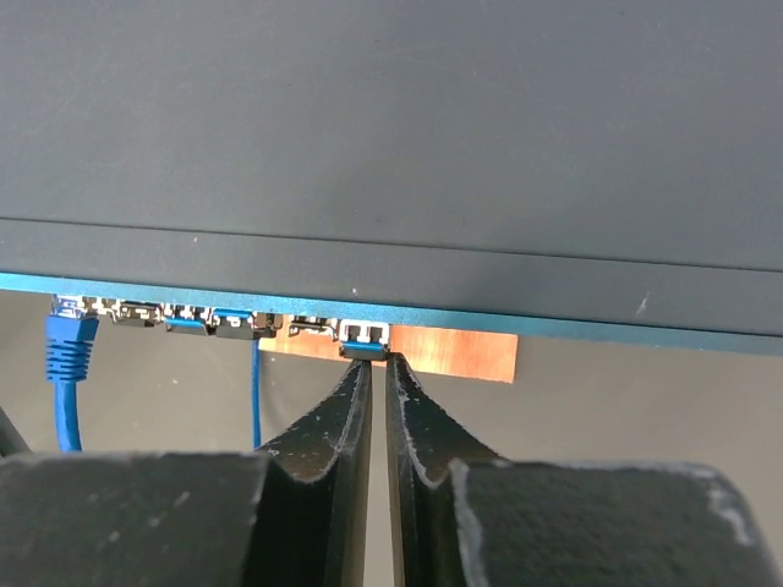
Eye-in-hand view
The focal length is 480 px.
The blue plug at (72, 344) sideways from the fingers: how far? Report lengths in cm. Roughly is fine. 10 cm to the left.
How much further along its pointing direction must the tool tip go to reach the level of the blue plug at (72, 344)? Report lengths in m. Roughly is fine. 0.01 m.
